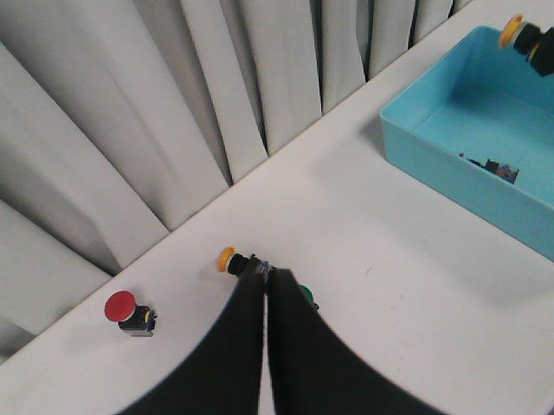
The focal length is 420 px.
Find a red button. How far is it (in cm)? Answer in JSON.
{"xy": [119, 304], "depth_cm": 51.8}
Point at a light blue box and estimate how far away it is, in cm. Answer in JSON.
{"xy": [481, 105], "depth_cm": 67.2}
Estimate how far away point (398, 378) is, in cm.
48.1
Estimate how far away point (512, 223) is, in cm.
52.4
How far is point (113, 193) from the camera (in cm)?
51.9
